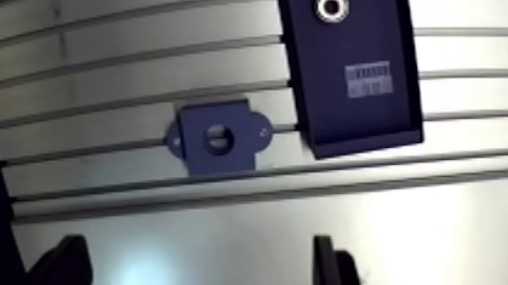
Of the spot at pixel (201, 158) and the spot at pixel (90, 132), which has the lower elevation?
The spot at pixel (90, 132).
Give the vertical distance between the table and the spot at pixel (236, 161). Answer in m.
0.019 m.
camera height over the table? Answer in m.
0.510 m.
